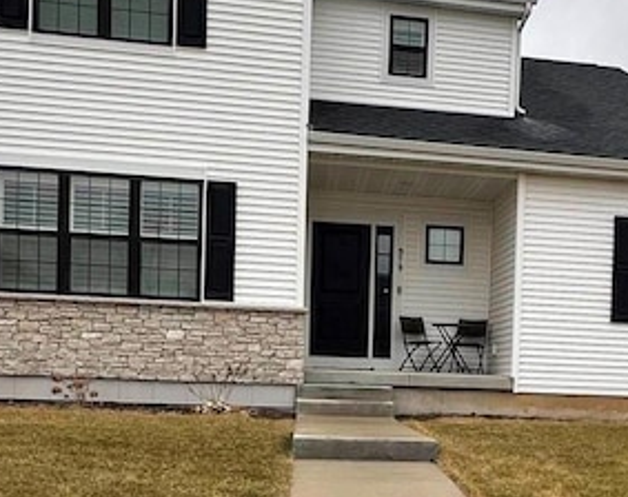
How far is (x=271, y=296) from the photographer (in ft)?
35.5

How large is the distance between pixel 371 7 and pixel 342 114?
184 centimetres

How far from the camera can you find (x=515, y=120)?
1214 centimetres

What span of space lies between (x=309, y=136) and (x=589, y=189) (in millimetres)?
3825

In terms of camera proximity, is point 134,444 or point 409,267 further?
point 409,267

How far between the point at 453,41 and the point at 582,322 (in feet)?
14.9

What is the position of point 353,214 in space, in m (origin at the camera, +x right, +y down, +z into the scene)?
(0.61, -0.51, 12.55)

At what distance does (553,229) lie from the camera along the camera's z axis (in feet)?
36.4

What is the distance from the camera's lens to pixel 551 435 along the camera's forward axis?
918 centimetres

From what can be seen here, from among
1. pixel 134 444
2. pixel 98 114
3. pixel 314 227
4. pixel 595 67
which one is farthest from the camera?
pixel 595 67

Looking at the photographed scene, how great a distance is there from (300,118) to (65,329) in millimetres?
3691

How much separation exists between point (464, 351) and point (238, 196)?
4.23 m

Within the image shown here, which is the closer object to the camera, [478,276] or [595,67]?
[478,276]

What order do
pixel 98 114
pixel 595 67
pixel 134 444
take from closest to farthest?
pixel 134 444
pixel 98 114
pixel 595 67

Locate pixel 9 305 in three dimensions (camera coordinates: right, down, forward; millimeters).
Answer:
(-3431, 614, 10683)

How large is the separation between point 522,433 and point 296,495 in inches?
150

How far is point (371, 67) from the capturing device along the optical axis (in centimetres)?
1224

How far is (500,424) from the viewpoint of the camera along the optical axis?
10.1m

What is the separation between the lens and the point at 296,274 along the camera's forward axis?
1087 centimetres

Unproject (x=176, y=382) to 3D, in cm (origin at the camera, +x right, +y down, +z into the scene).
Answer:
(-158, 157, 1077)

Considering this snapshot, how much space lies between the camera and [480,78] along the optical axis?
12.3m

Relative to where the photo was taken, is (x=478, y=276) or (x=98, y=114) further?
(x=478, y=276)

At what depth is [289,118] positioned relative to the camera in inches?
422
